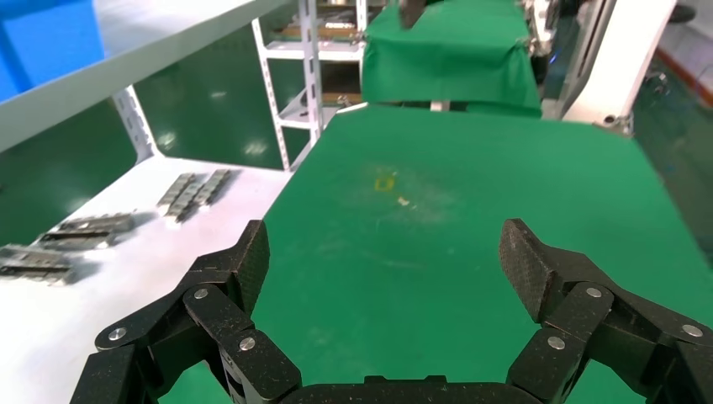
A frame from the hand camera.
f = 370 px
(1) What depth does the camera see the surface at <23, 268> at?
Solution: Around 61.7 centimeters.
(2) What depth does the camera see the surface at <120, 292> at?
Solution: Around 59.2 centimeters.
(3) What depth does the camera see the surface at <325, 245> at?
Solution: Around 51.5 centimeters.
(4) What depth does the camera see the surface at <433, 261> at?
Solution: Around 48.8 centimeters.
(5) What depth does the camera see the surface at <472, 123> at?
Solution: Around 76.9 centimeters.
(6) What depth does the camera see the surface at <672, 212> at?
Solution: Around 54.8 centimeters.
